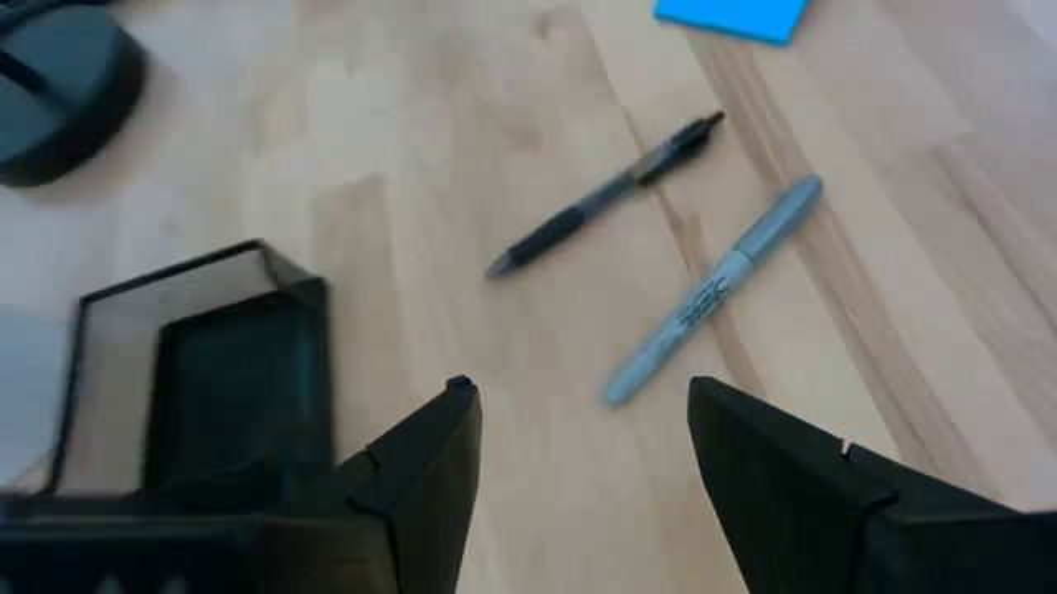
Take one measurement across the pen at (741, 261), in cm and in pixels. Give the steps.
Actual size ≈ 14.0 cm
Opposite edges: (606, 402), (820, 180)
Size in the image = √((820 − 606)² + (402 − 180)²) = 308 px
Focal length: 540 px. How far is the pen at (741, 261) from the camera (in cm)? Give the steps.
Distance from the camera = focal length × actual size / size in the image = 540 × 14.0 / 308 = 24.5 cm
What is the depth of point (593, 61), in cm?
30.8
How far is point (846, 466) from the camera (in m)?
0.067
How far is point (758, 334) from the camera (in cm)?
22.9
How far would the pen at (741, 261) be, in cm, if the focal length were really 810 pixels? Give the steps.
Distance from the camera = focal length × actual size / size in the image = 810 × 14.0 / 308 = 36.8 cm
